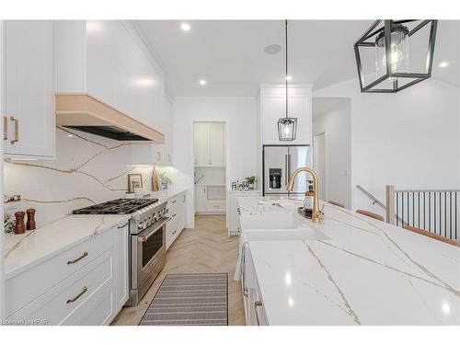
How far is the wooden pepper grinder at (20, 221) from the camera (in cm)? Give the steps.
Opposite edges: (20, 211), (19, 234)
Physical size ≈ 14.9 cm
Size in pixels = √((20 − 19)² + (234 − 211)²) = 23 px
Focal length ≈ 220 px
Depth = focal length × physical size ÷ size in pixels = 220 × 14.9 ÷ 23 = 142.5 cm
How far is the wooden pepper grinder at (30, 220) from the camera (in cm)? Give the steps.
Opposite edges: (30, 208), (30, 230)
Physical size ≈ 15.1 cm
Size in pixels = 230 − 208 = 22 px
Depth = focal length × physical size ÷ size in pixels = 220 × 15.1 ÷ 22 = 151.0 cm
